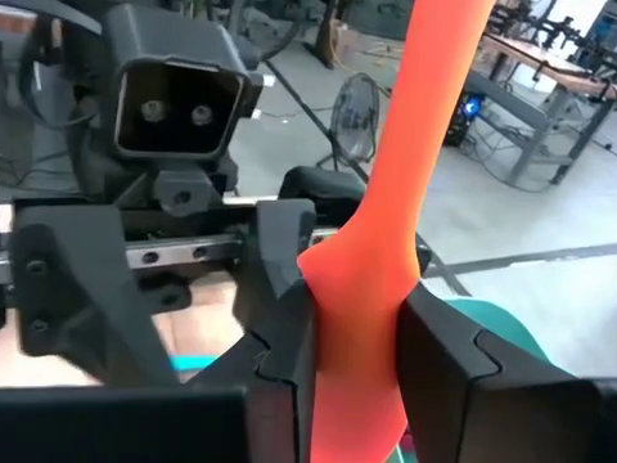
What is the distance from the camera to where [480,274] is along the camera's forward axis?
6.997 feet

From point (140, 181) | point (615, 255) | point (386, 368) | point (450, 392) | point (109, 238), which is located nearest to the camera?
point (450, 392)

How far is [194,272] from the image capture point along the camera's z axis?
183 mm

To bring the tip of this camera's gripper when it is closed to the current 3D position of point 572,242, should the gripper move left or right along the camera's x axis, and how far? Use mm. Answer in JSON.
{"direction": "right", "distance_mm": 1681}

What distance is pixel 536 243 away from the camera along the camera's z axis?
2.493 meters

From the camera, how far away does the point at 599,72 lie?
2.852 m

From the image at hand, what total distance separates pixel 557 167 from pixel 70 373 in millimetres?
3906

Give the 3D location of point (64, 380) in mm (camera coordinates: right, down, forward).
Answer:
(-236, 144, 410)

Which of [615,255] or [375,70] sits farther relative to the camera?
[375,70]

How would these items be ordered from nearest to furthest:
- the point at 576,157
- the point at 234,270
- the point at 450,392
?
1. the point at 450,392
2. the point at 234,270
3. the point at 576,157

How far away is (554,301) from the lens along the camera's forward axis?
6.937ft

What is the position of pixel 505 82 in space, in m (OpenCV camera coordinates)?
(1.543, -1.162, 3.193)

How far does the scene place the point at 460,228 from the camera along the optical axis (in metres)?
2.429

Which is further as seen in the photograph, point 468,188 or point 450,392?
point 468,188

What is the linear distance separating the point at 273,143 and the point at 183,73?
262.3 centimetres

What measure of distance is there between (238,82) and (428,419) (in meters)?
0.132

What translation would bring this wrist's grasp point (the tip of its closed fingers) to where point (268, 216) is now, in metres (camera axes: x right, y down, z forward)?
(-0.030, -0.023, 0.059)

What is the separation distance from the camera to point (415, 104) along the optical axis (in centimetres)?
7.8

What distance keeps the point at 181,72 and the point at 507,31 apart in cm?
382.9

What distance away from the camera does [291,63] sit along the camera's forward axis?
13.539 ft

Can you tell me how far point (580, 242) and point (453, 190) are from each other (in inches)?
34.43

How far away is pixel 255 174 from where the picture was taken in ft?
7.747

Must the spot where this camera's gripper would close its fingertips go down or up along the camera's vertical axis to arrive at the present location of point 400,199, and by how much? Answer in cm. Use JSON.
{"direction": "up", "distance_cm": 2.4}

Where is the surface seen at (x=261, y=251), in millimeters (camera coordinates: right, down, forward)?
(-18, 8, 160)

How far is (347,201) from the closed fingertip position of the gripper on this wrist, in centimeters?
9.4

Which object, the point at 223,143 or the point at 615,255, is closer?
the point at 223,143

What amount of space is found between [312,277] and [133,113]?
0.330ft
